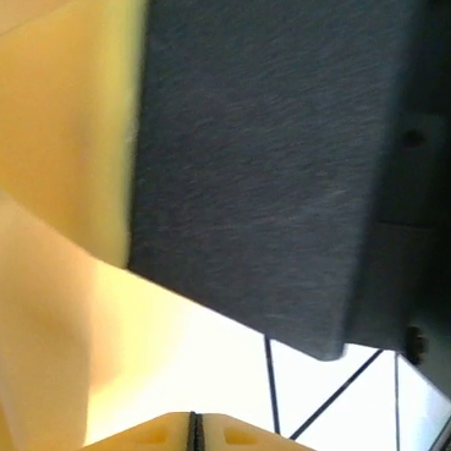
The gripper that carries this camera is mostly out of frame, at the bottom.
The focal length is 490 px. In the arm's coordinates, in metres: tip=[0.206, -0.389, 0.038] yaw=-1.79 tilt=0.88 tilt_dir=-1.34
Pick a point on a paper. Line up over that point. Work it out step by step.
Paper: pixel (21, 329)
Where the gripper would land: (106, 394)
Gap right in the image ≈ -0.022 m
Gap up in the image ≈ 0.020 m
Image right, in the arm's axes = (cos(yaw), sin(yaw)) = (cos(-1.79), sin(-1.79)) = (-0.217, -0.976)
Image up, in the arm's axes = (-sin(yaw), cos(yaw)) = (0.976, -0.217)
Move = gap right × image right + gap up × image up = -0.022 × (-0.217, -0.976) + 0.020 × (0.976, -0.217) = (0.024, 0.017) m
Goal = tip + move = (0.206, -0.389) + (0.024, 0.017) = (0.230, -0.372) m
Distance to move = √(0.024² + 0.017²) = 0.029 m
Lined up already (within 0.02 m)? 0.029 ≥ 0.02, so no
